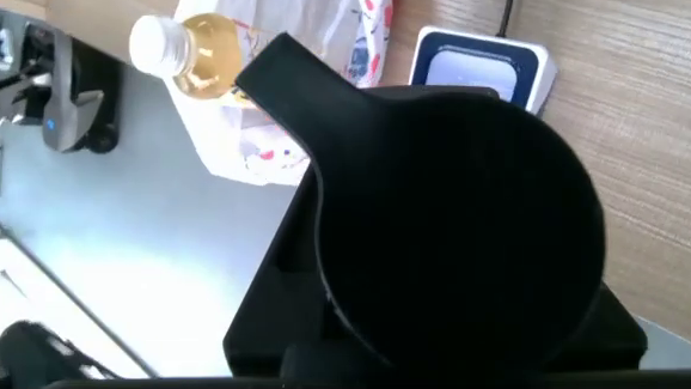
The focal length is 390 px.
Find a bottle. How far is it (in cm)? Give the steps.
Pixel: (188, 52)
Endpoints: (187, 19), (187, 93)
Size in the image = 93 − 19 = 74 px
Real size ≈ 5.6 cm
Depth = focal length × real size ÷ size in the image = 390 × 5.6 ÷ 74 = 29.5 cm
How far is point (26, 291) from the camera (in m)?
2.024
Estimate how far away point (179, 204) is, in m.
1.602
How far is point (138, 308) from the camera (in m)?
1.734
